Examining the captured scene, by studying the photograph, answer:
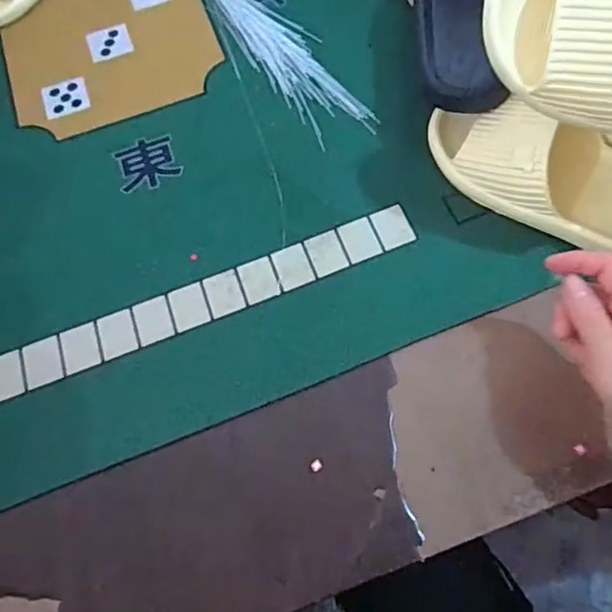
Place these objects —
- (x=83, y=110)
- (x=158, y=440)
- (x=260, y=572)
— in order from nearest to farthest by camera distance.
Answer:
(x=260, y=572) → (x=158, y=440) → (x=83, y=110)

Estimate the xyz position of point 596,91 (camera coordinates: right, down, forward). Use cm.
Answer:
(18.3, -13.4, 33.0)

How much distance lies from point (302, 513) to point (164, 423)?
0.130m

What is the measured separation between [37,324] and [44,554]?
0.183 m

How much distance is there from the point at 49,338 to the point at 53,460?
100 millimetres

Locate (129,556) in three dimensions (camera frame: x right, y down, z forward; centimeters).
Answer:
(-12.0, 17.6, 42.3)

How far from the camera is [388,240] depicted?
1.573 ft

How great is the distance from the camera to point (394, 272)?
46.6 cm

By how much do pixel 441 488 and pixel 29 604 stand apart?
0.297m

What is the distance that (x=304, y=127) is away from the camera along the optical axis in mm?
543

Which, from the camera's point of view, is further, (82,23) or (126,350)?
(82,23)

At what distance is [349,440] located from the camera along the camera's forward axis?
42.5 centimetres

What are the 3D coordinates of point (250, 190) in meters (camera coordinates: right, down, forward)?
(-0.047, -0.107, 0.528)

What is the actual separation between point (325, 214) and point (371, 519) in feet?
0.837

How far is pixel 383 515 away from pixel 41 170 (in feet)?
1.509

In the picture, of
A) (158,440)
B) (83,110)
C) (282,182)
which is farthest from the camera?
(83,110)

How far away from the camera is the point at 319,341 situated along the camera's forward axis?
1.502 ft

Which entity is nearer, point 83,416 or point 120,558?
point 120,558

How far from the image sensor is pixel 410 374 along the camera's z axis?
0.436m

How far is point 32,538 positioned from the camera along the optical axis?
1.445ft

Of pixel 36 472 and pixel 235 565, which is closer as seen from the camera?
pixel 235 565

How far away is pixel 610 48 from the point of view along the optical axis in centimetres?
31.6

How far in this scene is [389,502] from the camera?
15.85 inches
